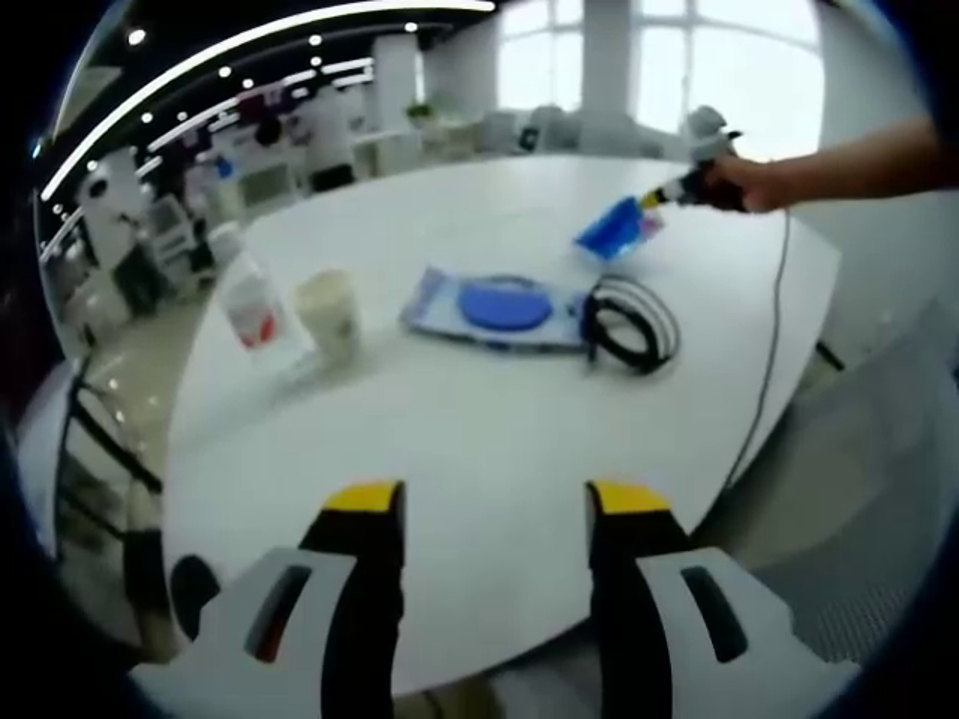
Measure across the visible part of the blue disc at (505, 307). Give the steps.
Physical size ≈ 10.5 cm
Edge pixels: (459, 302), (550, 313)
Apparent size = √((550 - 459)² + (313 - 302)²) = 92 px
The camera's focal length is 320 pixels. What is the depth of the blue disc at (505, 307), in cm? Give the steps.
Depth = focal length · physical size / apparent size = 320 · 10.5 / 92 = 36.5 cm
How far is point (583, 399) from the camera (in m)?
0.282
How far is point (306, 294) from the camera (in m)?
0.275
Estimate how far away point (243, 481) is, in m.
0.208
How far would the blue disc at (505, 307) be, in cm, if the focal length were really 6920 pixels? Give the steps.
Depth = focal length · physical size / apparent size = 6920 · 10.5 / 92 = 789.8 cm
